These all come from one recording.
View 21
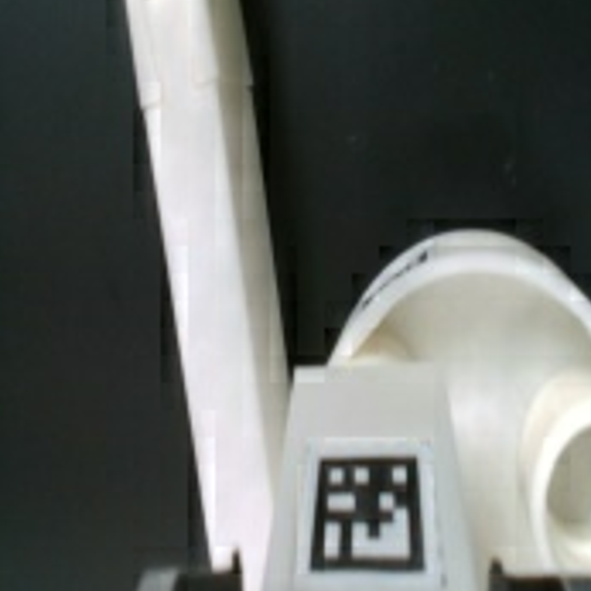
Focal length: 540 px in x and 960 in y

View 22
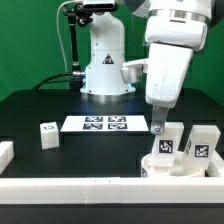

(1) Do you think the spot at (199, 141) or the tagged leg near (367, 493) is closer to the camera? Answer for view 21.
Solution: tagged leg near (367, 493)
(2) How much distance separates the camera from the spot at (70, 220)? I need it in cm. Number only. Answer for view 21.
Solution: 19.1
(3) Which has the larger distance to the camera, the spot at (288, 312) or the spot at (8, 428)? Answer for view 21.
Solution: spot at (8, 428)
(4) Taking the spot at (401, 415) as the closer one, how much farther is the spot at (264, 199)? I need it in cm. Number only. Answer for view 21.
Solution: 6.7
